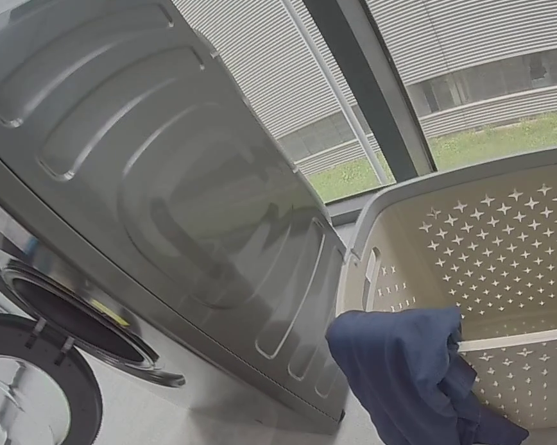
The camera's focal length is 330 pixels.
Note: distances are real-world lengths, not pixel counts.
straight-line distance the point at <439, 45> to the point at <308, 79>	33.8 cm
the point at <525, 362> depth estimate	23.7 cm
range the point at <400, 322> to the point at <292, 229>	36.0 cm
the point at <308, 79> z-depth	90.7 cm
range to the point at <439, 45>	74.0 cm
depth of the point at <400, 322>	26.3 cm
